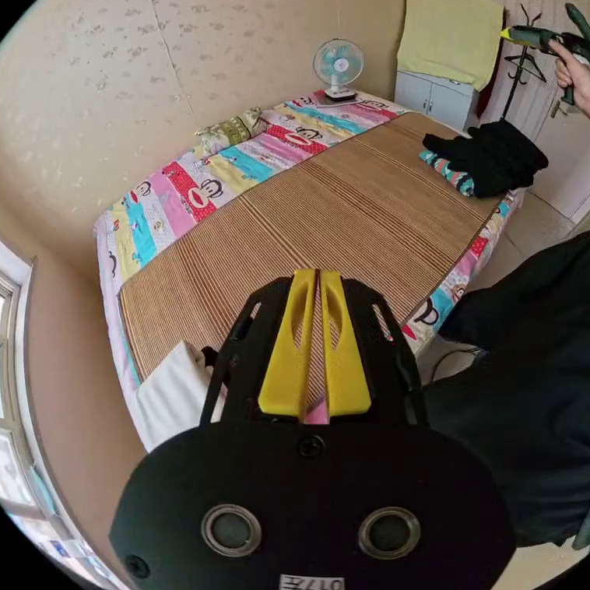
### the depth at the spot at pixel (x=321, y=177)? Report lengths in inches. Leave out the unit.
34.8

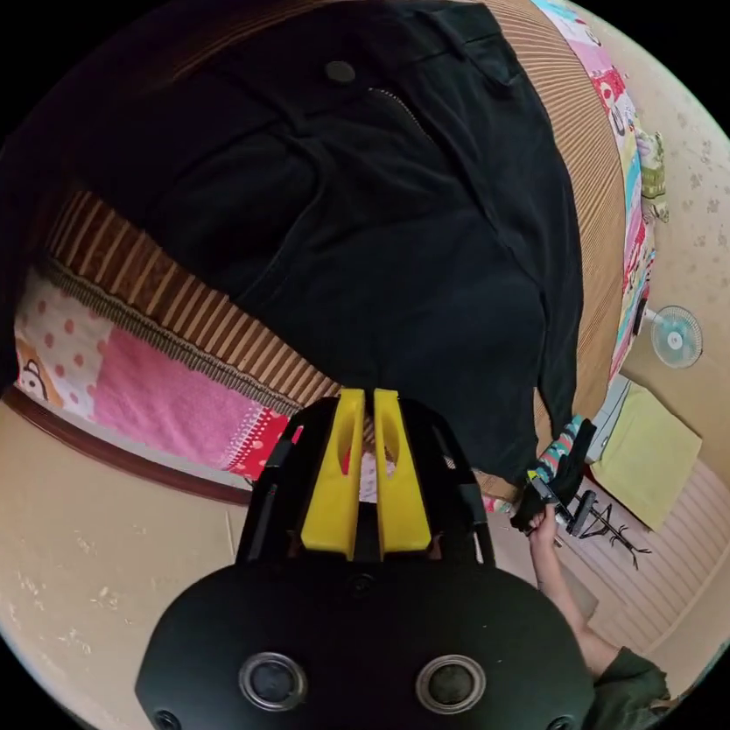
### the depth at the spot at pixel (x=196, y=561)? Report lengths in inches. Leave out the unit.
22.7

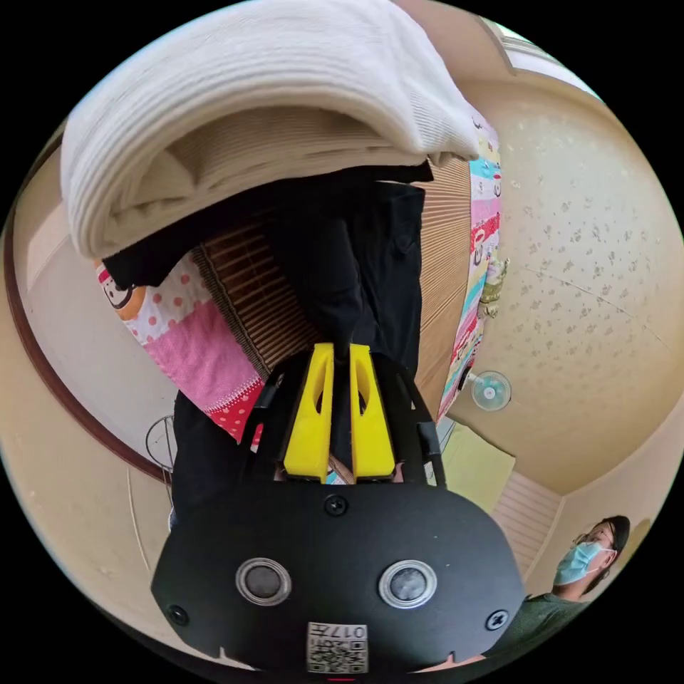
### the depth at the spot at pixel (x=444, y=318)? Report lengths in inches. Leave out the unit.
26.3

